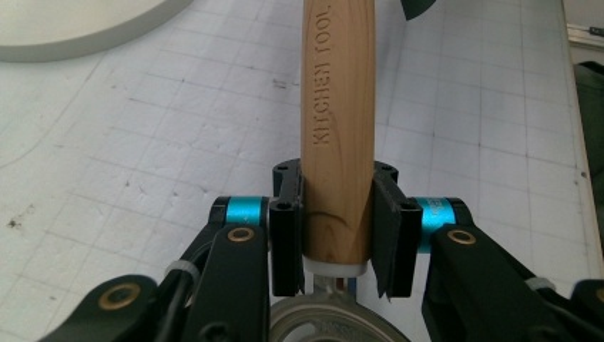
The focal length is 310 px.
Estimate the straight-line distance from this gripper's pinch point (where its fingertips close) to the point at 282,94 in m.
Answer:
0.081

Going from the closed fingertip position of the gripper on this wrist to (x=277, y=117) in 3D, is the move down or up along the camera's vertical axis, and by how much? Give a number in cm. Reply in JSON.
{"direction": "up", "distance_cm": 3.6}

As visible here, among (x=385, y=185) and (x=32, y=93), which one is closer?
(x=385, y=185)

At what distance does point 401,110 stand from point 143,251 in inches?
5.76

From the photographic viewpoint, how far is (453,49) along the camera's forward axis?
0.188 metres

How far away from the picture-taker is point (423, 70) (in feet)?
0.593

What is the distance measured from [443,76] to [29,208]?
0.746ft

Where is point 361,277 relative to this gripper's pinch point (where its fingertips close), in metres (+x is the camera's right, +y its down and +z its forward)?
(0.013, 0.034, 0.007)

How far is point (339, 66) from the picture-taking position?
80mm

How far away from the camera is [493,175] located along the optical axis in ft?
0.499

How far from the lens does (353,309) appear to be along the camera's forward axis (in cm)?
8.2

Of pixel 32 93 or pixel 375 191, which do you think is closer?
pixel 375 191

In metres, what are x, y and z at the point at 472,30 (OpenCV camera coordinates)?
(0.108, -0.089, 0.195)

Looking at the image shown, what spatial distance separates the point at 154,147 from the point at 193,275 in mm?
115

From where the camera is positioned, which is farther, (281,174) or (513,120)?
(513,120)

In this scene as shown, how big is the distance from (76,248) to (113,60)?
0.113 metres

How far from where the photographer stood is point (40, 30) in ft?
0.598

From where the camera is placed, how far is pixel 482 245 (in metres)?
0.065

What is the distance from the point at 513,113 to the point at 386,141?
7.4cm

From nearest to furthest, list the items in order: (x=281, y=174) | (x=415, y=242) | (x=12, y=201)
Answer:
(x=415, y=242)
(x=281, y=174)
(x=12, y=201)

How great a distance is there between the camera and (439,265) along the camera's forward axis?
66 millimetres

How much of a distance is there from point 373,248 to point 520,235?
97 millimetres

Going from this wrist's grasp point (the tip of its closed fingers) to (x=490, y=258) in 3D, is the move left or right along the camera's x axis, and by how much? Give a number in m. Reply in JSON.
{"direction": "right", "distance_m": 0.028}

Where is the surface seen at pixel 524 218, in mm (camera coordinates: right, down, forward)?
(104, 22, 143)

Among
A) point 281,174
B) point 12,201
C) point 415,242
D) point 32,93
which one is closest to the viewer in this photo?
point 415,242

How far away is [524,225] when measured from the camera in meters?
0.141

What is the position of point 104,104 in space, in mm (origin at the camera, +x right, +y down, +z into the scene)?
(-111, -37, 172)
